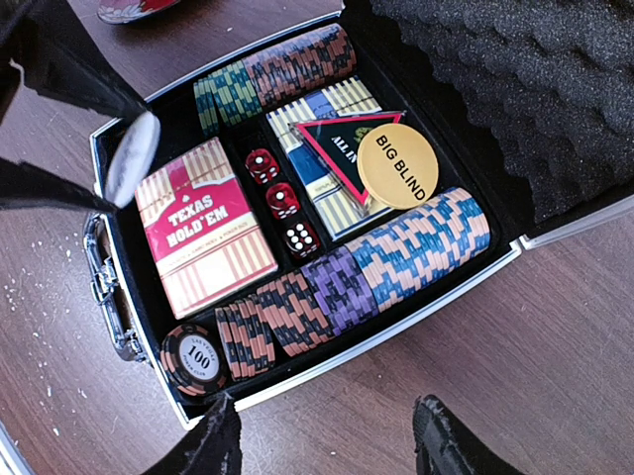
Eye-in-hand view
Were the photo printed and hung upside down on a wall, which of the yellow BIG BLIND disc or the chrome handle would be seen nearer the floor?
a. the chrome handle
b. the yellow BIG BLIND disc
b.
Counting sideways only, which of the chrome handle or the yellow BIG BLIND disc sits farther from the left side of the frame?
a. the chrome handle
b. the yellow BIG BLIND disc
b.
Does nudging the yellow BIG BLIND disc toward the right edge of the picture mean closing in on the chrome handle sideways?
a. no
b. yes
a.
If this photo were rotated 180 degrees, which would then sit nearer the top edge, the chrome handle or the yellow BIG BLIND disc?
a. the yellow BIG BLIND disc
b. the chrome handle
b.
